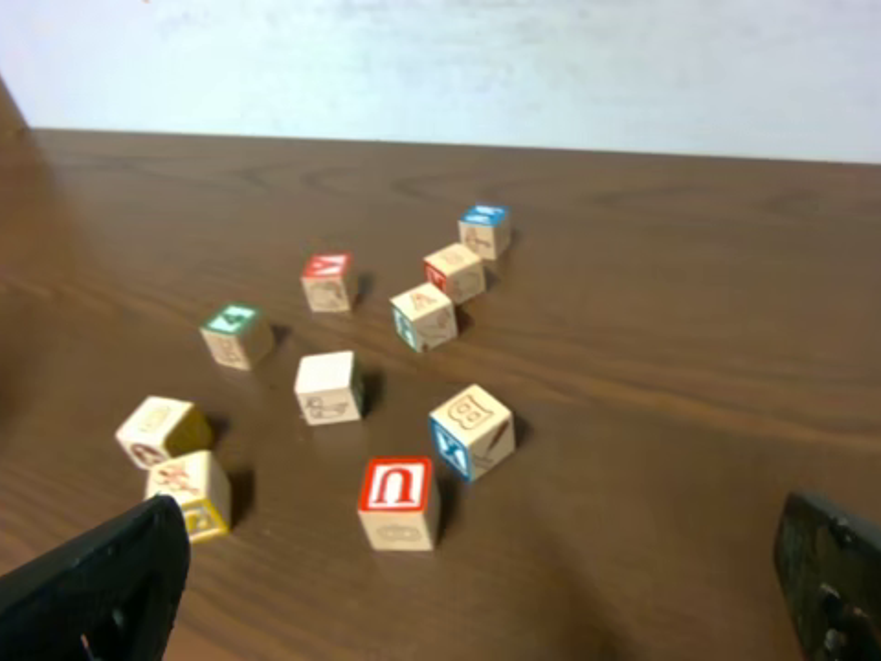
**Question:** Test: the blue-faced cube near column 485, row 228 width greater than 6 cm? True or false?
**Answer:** false

